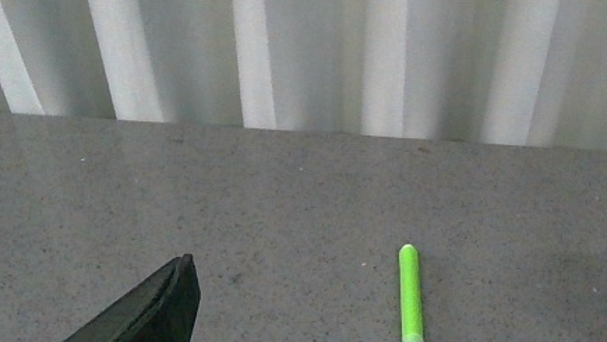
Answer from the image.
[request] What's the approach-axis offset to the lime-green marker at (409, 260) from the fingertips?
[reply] Approx. 28.6 cm.
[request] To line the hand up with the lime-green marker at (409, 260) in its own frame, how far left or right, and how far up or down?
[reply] Right by 2.7 cm; down by 23.4 cm.
